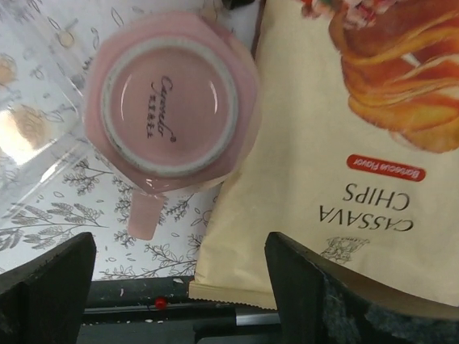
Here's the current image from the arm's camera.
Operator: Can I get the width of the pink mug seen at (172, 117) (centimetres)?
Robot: 6.2 cm
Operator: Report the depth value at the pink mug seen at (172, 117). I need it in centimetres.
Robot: 11.9 cm
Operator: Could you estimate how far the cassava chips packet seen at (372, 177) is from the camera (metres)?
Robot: 0.210 m
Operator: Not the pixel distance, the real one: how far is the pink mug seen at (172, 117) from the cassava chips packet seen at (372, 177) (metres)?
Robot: 0.150 m
